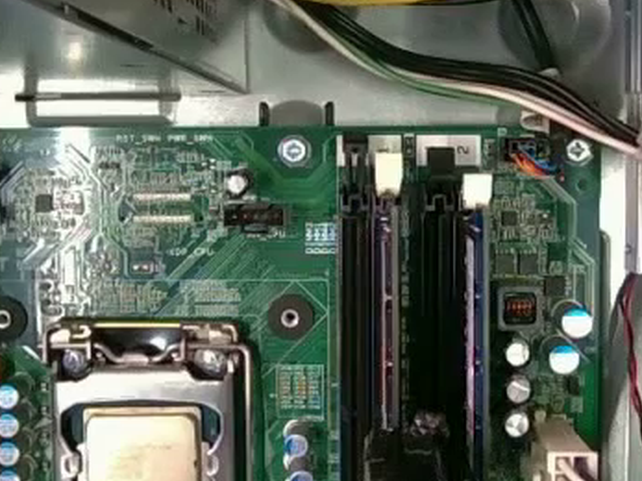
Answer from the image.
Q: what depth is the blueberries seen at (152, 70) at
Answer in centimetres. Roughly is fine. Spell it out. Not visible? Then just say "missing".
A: missing
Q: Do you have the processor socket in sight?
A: yes
